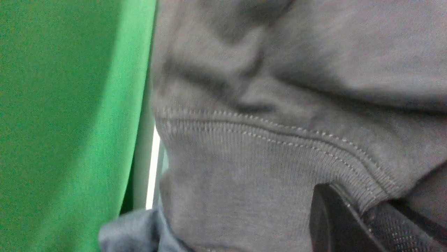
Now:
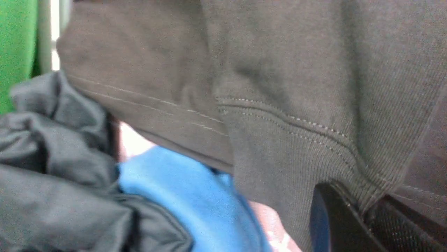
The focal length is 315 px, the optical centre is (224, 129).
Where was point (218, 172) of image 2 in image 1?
out of view
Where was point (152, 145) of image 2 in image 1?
out of view
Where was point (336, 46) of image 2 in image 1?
out of view
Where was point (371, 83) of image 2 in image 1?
out of view
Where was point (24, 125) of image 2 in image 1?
out of view
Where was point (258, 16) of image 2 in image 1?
out of view
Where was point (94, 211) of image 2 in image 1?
out of view
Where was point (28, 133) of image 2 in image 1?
out of view
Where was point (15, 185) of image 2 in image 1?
out of view
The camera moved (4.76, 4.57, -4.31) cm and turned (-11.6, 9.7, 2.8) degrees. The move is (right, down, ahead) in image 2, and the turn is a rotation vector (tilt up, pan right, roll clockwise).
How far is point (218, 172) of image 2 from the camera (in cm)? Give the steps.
Match in image 1: out of view, so can't triangulate
Estimated depth ≈ 18.0 cm
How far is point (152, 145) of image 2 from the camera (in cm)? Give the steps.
Match in image 1: out of view, so can't triangulate
Estimated depth ≈ 19.1 cm
